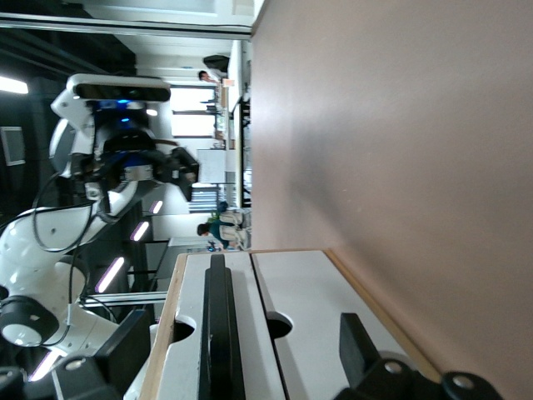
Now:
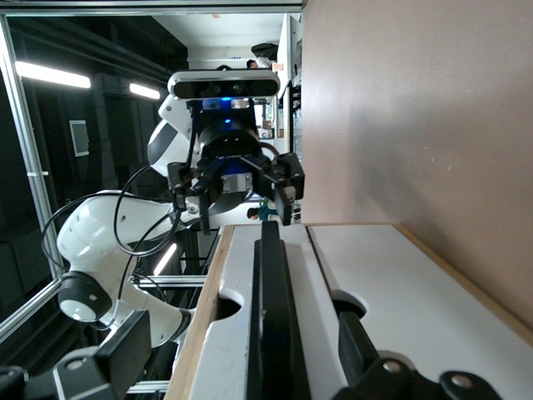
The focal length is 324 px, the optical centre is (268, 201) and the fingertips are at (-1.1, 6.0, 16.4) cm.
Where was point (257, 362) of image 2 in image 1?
[206, 373]
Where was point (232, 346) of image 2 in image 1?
[187, 362]
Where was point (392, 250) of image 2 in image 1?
[320, 274]
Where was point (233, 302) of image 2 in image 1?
[187, 326]
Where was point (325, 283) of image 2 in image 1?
[262, 306]
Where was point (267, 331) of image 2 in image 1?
[213, 349]
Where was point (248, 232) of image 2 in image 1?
[199, 261]
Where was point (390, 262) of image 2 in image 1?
[316, 285]
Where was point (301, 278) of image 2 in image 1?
[242, 302]
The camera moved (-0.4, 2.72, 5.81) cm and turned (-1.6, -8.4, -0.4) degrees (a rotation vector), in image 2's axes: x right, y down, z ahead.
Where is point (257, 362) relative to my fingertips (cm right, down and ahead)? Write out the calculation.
Match in image 1: (206, 373)
Lens distortion: small
With the camera's turn undone = (206, 373) rotated by (1.6, 8.4, 0.4) degrees = (254, 359)
Shift in x = 254 − 257 = -3 px, too small to triangulate
Depth by eye ≈ 14.5 cm
Right of the camera = (x − centre x) × depth ÷ focal length = (257 − 268) × 14.5 ÷ 324 = -0.5 cm
Down from the camera = (y − centre y) × depth ÷ focal length = (362 − 201) × 14.5 ÷ 324 = 7.2 cm
From the fingertips = (right, down, depth) − fingertips = (-0.5, 7.2, 14.5) − (-1.1, 6.0, 16.4) = (0.6, 1.2, -1.9) cm
If I closed now, would that point be between the fingertips? maybe
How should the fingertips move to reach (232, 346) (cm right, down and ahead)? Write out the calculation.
Match in image 1: (187, 362)
Lens distortion: small
With the camera's turn undone = (187, 362) rotated by (1.6, 8.4, 0.4) degrees = (236, 347)
Shift in x = 236 − 232 = 4 px, too small to triangulate
Depth by eye ≈ 16.5 cm
Right of the camera = (x − centre x) × depth ÷ focal length = (232 − 268) × 16.5 ÷ 324 = -1.8 cm
Down from the camera = (y − centre y) × depth ÷ focal length = (346 − 201) × 16.5 ÷ 324 = 7.4 cm
From the fingertips = (right, down, depth) − fingertips = (-1.8, 7.4, 16.5) − (-1.1, 6.0, 16.4) = (-0.7, 1.4, 0.1) cm
If I closed now, would that point be between the fingertips? maybe
